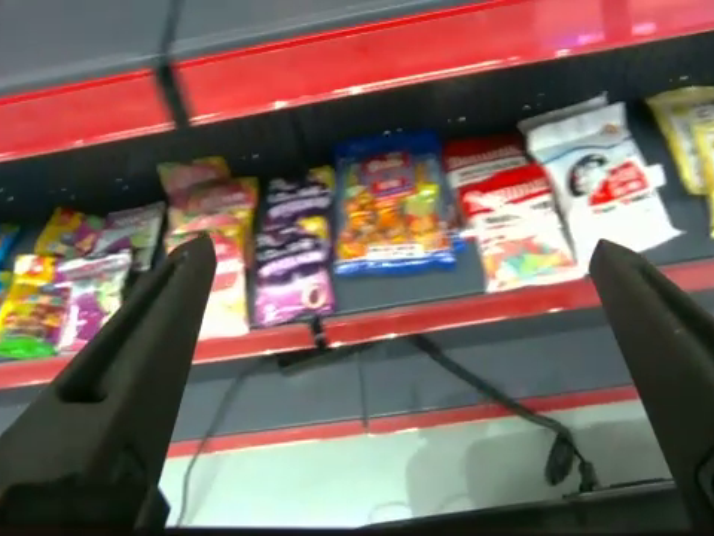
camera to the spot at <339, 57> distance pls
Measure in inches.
roughly 12.2 inches

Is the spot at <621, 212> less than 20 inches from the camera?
no

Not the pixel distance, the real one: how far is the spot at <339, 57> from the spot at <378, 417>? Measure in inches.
roughly 31.6 inches

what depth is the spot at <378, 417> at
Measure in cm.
roughly 98.1 centimeters

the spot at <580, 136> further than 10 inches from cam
yes

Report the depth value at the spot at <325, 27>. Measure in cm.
roughly 30.2 centimeters

